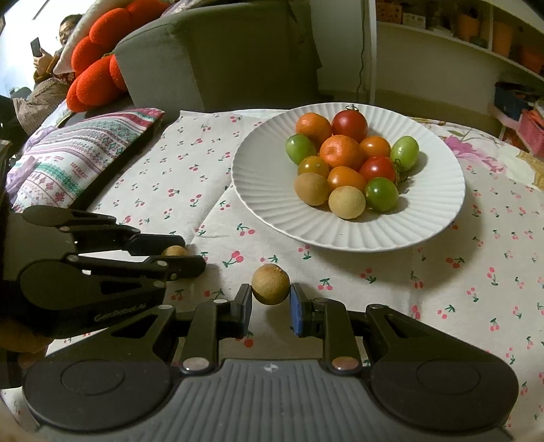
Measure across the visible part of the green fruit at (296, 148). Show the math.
Actual size ~ 2.6 cm
Edge pixels: (287, 154), (311, 141)
Size in the image = sqrt((311 - 287)**2 + (154 - 141)**2) = 27 px
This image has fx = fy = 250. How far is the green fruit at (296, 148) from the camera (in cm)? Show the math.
Distance = focal length * actual size / size in the image = 250 * 2.6 / 27 = 24.1 cm
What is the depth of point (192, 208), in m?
0.250
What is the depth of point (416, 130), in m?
0.224
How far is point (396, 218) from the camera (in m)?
0.175
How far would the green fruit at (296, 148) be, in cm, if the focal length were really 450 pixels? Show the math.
Distance = focal length * actual size / size in the image = 450 * 2.6 / 27 = 43.3 cm
